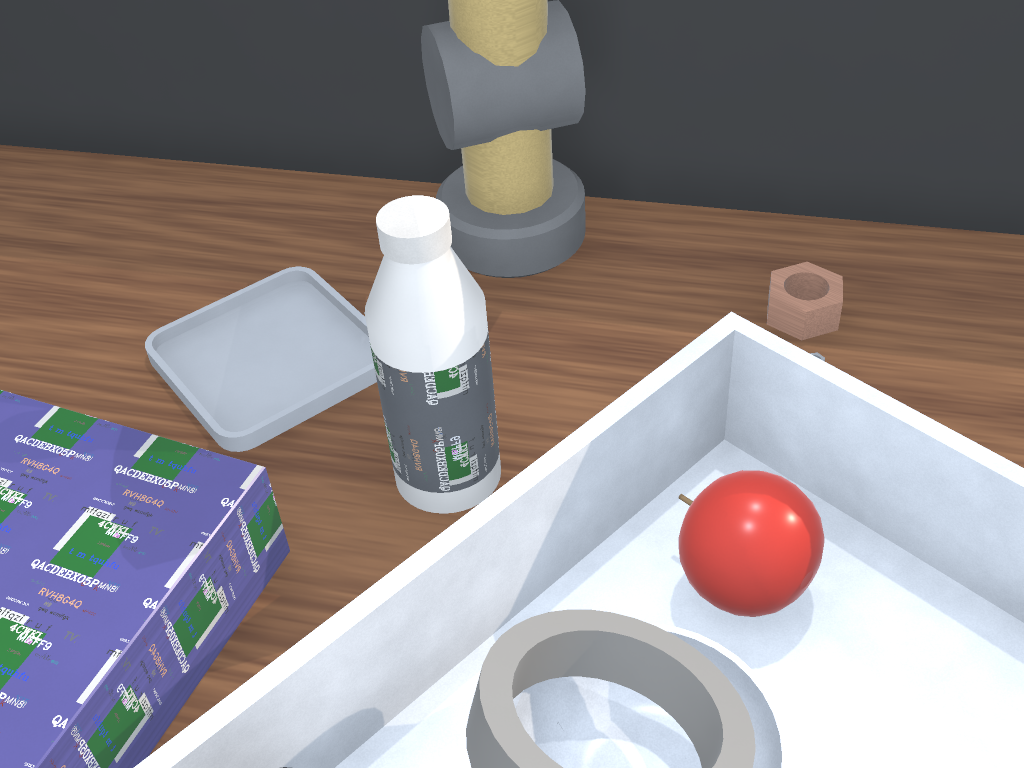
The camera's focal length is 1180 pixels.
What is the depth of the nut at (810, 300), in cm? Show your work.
Real size: about 3.9 cm
Opposite edges: (768, 298), (842, 303)
Size in pixels = sqrt((842 - 768)^2 + (303 - 298)^2) = 74 px
Depth = focal length * real size / size in pixels = 1180 * 3.9 / 74 = 62.2 cm
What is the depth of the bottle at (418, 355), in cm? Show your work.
Real size: about 5.0 cm
Opposite edges: (373, 360), (489, 348)
Size in pixels = sqrt((489 - 373)^2 + (360 - 348)^2) = 117 px
Depth = focal length * real size / size in pixels = 1180 * 5.0 / 117 = 50.4 cm
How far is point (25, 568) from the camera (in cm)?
47.9
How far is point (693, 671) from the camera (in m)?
0.436
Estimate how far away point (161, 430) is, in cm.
61.9
